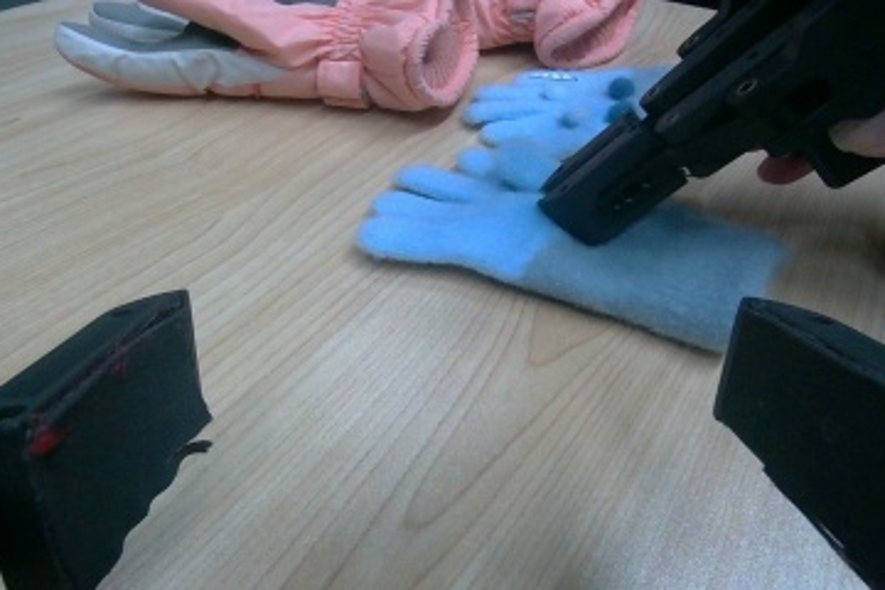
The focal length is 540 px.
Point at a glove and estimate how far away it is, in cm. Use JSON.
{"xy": [667, 279], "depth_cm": 16.5}
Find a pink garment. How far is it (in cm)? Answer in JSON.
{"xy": [384, 52], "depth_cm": 23.2}
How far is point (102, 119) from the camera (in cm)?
27.0
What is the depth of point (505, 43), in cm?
31.8
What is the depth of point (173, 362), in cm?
8.2
